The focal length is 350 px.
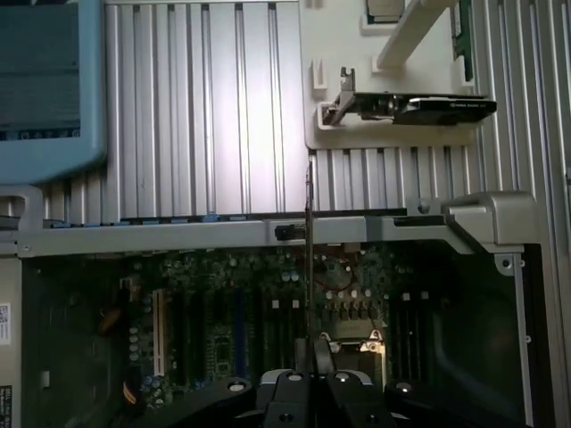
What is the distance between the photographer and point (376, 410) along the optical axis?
86 millimetres

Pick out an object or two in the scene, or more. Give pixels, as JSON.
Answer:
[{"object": "ram", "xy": [307, 259]}]

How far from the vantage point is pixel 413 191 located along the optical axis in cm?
41.1

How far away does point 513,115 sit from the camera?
1.378 ft

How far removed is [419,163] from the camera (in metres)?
0.41

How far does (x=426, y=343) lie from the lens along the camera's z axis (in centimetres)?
37.8

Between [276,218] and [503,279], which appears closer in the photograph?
[503,279]

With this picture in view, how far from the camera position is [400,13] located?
0.40m

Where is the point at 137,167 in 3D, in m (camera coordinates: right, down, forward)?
(-0.166, -0.058, 0.396)

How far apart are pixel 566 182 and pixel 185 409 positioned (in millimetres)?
497

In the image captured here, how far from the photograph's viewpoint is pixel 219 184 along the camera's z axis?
1.310 feet

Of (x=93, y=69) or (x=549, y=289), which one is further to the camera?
(x=549, y=289)

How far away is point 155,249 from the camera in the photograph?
22.4 cm

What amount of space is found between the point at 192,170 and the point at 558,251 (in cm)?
43.8

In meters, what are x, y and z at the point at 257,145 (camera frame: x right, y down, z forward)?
(-0.032, -0.084, 0.406)

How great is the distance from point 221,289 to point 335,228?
0.19 m

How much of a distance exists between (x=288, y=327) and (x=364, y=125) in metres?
0.24

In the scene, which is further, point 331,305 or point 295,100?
point 295,100
